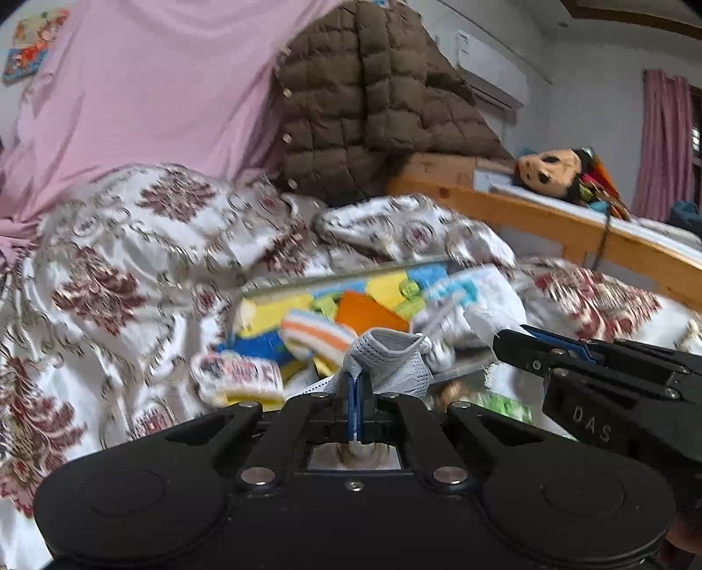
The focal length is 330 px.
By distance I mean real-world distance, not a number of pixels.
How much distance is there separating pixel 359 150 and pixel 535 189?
454mm

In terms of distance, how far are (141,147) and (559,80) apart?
3.142 metres

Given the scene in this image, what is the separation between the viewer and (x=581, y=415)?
11.0 centimetres

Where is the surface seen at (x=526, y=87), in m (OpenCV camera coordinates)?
(1.149, -1.438, 1.630)

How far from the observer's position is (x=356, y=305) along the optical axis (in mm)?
391

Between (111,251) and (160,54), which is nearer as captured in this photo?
(111,251)

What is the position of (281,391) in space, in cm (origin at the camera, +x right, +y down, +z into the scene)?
(-7.7, 9.4, 33.0)

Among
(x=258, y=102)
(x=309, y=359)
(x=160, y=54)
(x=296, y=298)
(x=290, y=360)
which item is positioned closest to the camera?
(x=309, y=359)

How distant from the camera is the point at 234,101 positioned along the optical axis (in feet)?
2.850

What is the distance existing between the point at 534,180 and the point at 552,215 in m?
0.227

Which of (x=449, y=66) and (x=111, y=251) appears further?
(x=449, y=66)

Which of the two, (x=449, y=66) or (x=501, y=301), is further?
(x=449, y=66)

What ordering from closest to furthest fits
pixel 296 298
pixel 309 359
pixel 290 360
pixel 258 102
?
1. pixel 309 359
2. pixel 290 360
3. pixel 296 298
4. pixel 258 102

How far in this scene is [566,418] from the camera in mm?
119

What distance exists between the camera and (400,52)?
2.135 feet

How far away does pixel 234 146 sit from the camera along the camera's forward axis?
3.056 feet

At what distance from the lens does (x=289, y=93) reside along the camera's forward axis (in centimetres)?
80.0

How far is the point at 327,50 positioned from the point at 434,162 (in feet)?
1.451

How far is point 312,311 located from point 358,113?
1.908 ft

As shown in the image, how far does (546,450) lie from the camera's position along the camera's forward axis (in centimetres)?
6.1

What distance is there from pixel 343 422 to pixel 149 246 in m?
0.524

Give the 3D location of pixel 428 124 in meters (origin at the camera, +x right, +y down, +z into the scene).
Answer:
(0.196, -0.473, 0.770)

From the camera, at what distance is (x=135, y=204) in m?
0.526
